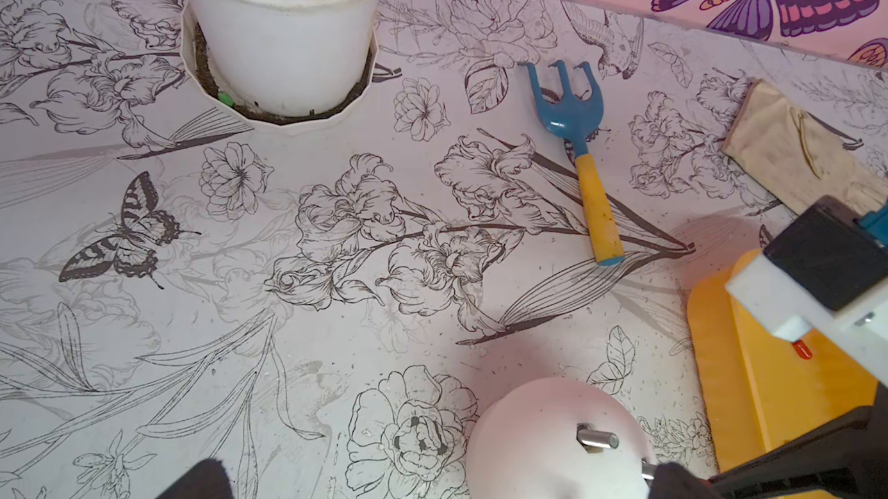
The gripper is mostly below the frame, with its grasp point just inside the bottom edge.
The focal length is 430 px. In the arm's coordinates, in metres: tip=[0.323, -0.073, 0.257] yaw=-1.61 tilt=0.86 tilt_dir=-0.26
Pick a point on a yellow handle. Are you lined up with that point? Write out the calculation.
Yellow handle: at (605, 235)
Where the gripper would land if lowered straight down: (360, 439)
Offset right in the picture ~ 0.210 m
Offset up in the picture ~ 0.160 m
Picture right, in the arm's axes = (cos(yaw), sin(yaw)) = (cos(-1.61), sin(-1.61)) = (-0.039, -0.999)
Picture up, in the arm's axes = (-sin(yaw), cos(yaw)) = (0.999, -0.039)
Move = offset right * picture right + offset up * picture up = 0.210 * (-0.039, -0.999) + 0.160 * (0.999, -0.039) = (0.152, -0.216) m
Goal = tip + move = (0.323, -0.073) + (0.152, -0.216) = (0.475, -0.289) m
Length of the move = sqrt(0.152**2 + (-0.216)**2) = 0.264 m
Lined up (within 0.02 m)? 0.264 >= 0.02, so no
